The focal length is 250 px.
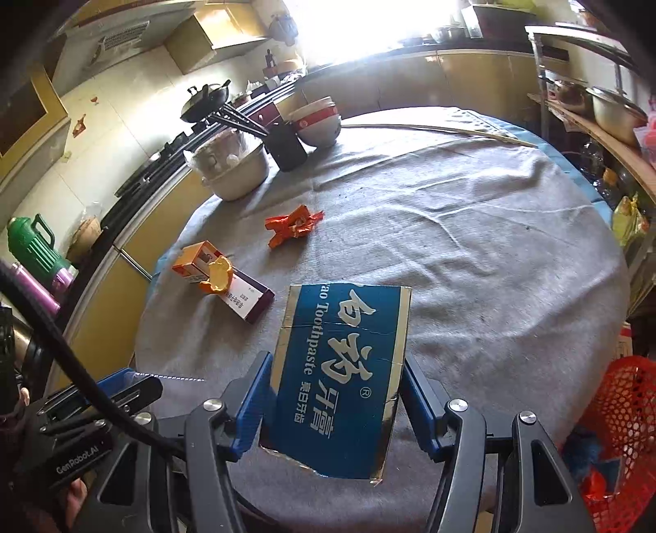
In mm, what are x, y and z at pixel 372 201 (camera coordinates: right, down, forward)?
(56, -119, 328)

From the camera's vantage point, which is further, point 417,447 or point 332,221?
point 332,221

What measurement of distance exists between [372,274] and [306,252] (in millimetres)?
101

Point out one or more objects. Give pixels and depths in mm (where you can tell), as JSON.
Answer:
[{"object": "red mesh basket", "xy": [623, 430]}, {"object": "torn blue toothpaste box", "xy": [344, 369], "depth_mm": 99}]

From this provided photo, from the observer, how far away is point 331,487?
0.147m

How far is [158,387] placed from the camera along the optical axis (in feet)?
0.461

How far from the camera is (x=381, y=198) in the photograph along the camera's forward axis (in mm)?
325

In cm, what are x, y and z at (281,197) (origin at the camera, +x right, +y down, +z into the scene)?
(-9.5, -17.2, 44.4)

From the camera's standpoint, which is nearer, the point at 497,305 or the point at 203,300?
the point at 497,305

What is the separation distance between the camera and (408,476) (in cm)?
13.4

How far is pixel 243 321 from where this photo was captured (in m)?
0.287

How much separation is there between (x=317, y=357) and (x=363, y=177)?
349 mm

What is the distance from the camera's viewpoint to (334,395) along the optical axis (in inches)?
3.74

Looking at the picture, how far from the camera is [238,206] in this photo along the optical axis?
1.660ft

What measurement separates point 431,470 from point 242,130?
2.069 ft

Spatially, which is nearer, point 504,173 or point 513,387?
point 513,387

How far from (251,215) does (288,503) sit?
0.448 meters

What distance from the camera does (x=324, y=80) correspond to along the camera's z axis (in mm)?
1125
